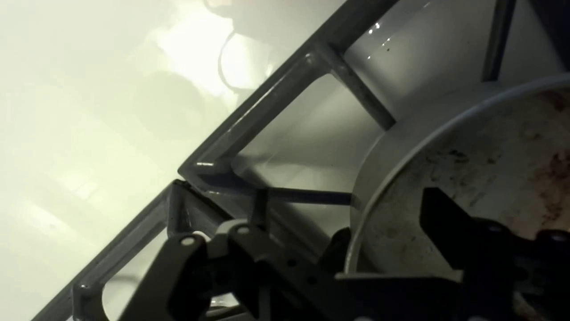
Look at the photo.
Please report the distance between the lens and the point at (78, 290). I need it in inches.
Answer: 9.2 in
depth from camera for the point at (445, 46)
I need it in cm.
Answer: 19.9 cm
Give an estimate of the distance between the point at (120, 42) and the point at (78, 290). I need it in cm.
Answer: 17.7 cm
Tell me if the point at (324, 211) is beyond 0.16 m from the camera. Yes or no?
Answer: yes
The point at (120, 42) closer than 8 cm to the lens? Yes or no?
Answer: no
